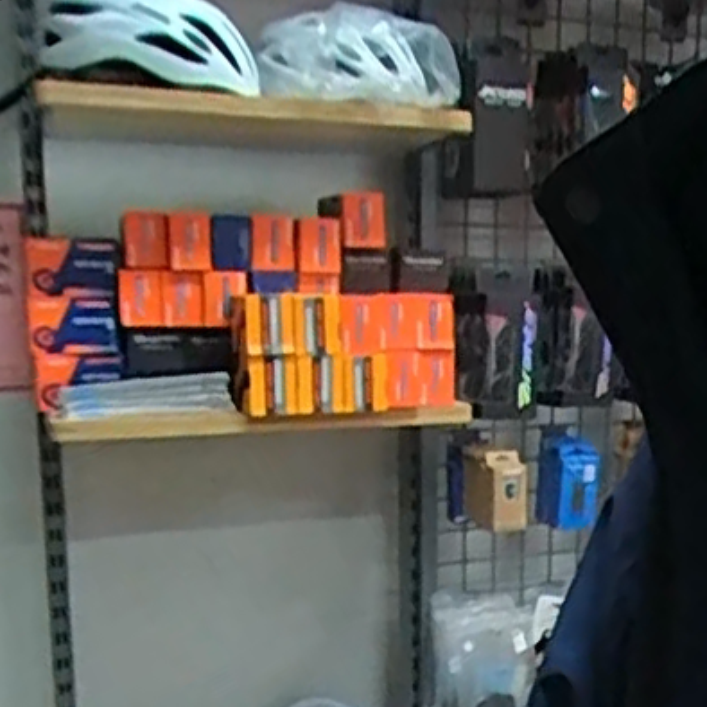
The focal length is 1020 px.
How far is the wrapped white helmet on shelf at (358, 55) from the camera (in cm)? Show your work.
Opposite edges: (255, 51), (458, 66)
Physical span ≈ 25.9 cm
Apparent span = √((458 - 255)² + (66 - 51)²) = 204 px
Distance from the camera = focal length · physical span / apparent span = 1020 · 25.9 / 204 = 129.5 cm
